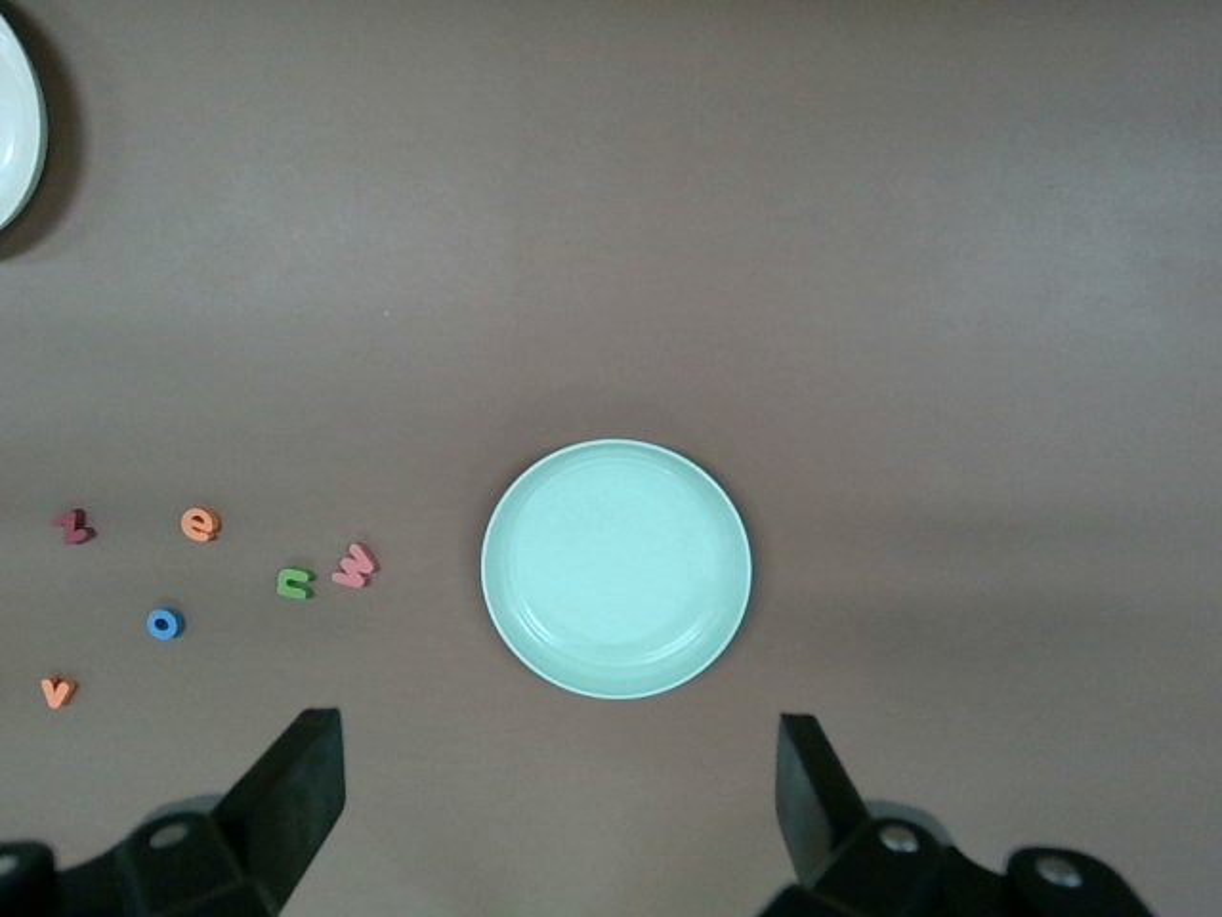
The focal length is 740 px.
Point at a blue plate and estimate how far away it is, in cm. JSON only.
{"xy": [617, 553], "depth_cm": 56.2}
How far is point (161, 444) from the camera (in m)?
0.569
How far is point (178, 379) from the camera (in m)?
0.559
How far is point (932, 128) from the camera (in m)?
0.504
